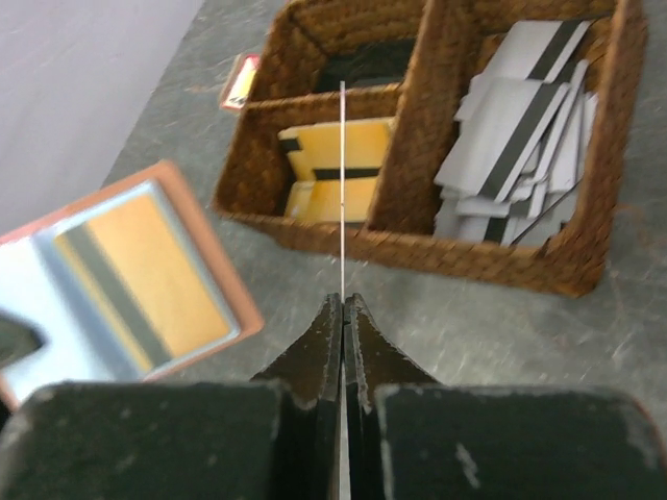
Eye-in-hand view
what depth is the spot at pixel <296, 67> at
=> about 39.7 centimeters
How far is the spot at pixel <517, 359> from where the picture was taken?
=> about 25.8 centimeters
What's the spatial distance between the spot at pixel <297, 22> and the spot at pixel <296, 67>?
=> about 3.6 centimeters
